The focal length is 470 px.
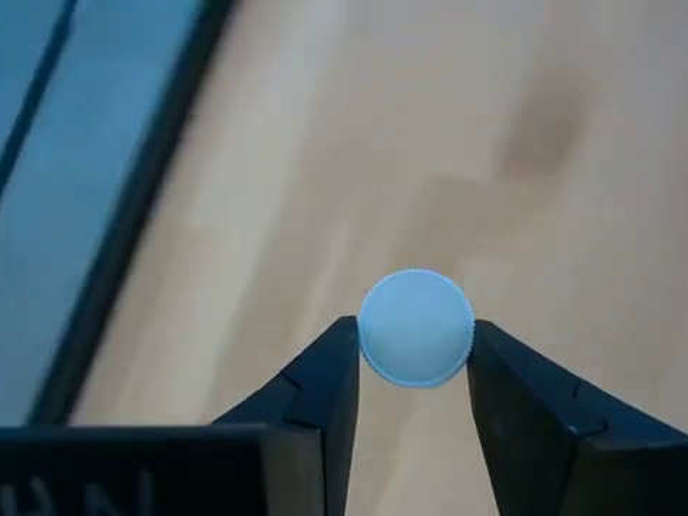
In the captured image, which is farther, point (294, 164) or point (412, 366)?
point (294, 164)

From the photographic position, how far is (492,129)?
32.1 cm

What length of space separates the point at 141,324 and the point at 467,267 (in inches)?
9.86

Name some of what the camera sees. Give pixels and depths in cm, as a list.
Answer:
- bottle (416,328): 10.3 cm

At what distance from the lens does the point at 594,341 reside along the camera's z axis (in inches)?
11.07

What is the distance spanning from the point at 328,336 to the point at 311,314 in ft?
0.794

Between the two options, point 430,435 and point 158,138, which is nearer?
point 430,435

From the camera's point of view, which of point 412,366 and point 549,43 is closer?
point 412,366

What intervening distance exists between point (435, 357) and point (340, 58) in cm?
31.6

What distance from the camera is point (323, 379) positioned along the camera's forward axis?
73mm

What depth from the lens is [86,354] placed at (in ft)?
1.194

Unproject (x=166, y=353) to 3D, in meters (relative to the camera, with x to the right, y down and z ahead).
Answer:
(-0.132, 0.072, 0.357)

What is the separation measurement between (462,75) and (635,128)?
12.4 centimetres

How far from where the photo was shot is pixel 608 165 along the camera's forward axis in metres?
0.296

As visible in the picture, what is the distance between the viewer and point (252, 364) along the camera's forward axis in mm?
338

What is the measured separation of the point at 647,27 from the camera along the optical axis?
0.998ft

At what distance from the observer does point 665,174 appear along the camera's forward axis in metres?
0.286

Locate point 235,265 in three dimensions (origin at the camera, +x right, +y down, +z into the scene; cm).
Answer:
(-8.1, 0.6, 35.4)
